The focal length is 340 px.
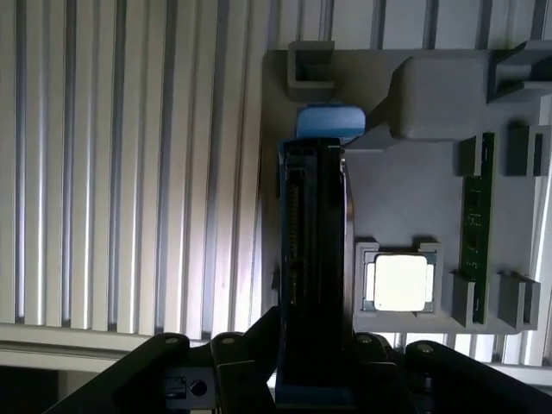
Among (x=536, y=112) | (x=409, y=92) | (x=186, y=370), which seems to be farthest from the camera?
(x=536, y=112)

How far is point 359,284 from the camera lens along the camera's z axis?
0.277m

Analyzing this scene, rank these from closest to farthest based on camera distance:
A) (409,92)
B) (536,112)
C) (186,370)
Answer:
(186,370)
(409,92)
(536,112)

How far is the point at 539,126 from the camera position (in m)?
0.253

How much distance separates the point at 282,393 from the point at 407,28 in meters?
0.284

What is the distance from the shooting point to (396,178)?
10.82 inches

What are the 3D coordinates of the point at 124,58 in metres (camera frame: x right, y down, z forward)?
(-0.127, -0.129, 0.285)

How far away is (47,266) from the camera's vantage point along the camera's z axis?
0.990 ft

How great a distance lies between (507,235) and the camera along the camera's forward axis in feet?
0.910

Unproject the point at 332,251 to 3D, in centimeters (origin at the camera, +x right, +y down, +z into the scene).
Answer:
(1.9, 1.3, 11.6)

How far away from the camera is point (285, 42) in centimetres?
27.9

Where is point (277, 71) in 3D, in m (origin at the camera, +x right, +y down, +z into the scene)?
(0.001, -0.115, 0.280)

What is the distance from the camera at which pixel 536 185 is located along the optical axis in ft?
0.926

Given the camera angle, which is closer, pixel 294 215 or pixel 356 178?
pixel 294 215

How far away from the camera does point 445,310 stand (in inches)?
11.18

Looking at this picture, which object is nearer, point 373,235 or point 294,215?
point 294,215

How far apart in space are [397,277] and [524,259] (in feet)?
0.357

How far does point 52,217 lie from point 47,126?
0.078m

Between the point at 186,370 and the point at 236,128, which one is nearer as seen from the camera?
the point at 186,370

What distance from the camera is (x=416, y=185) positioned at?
0.276 metres

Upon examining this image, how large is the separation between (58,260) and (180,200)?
123 mm

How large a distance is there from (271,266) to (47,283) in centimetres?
20.4
